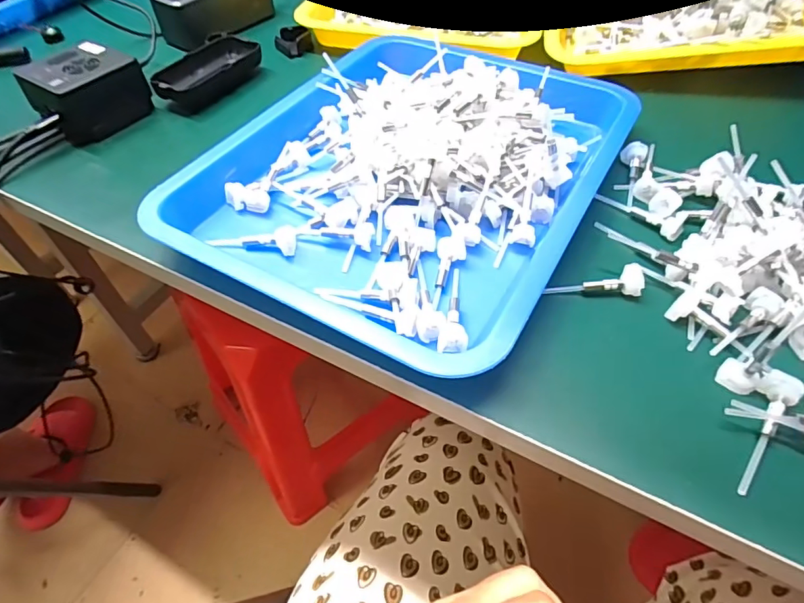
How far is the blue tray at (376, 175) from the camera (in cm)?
36.6
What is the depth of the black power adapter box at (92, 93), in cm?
43.5
